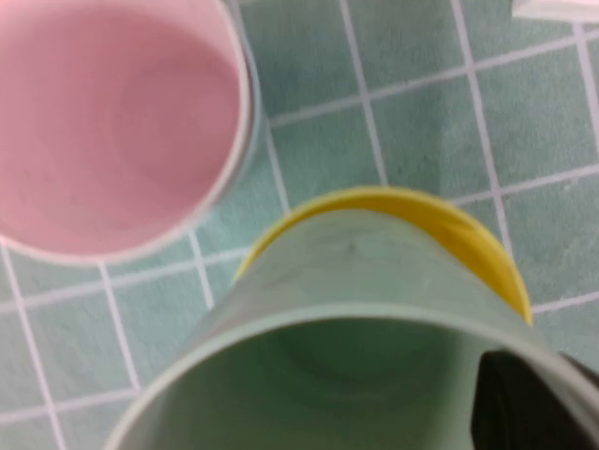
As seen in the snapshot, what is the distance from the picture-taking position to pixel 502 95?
8.50 inches

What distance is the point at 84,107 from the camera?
0.200m

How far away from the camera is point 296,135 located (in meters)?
0.224

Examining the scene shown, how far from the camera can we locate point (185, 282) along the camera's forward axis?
0.241 m

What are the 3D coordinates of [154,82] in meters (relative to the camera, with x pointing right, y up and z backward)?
(-0.054, 0.053, -0.220)

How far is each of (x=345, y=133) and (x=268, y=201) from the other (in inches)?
1.56

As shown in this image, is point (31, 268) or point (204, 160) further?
point (31, 268)

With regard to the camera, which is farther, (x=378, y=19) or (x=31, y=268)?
(x=31, y=268)

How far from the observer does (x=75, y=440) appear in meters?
0.263

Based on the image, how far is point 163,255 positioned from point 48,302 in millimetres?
56

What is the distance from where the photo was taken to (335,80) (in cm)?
22.1

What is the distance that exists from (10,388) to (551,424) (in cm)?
24.2

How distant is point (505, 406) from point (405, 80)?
150 millimetres

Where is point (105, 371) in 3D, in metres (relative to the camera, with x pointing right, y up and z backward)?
(-0.085, -0.064, -0.255)

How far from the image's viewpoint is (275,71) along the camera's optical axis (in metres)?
0.223

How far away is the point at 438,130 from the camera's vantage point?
0.718 feet

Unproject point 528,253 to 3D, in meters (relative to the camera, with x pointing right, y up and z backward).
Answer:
(0.086, -0.011, -0.222)

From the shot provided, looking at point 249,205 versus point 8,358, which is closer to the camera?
point 249,205

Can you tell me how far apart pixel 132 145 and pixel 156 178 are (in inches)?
0.60

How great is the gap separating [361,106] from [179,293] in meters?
0.106

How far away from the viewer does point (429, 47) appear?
0.217 metres
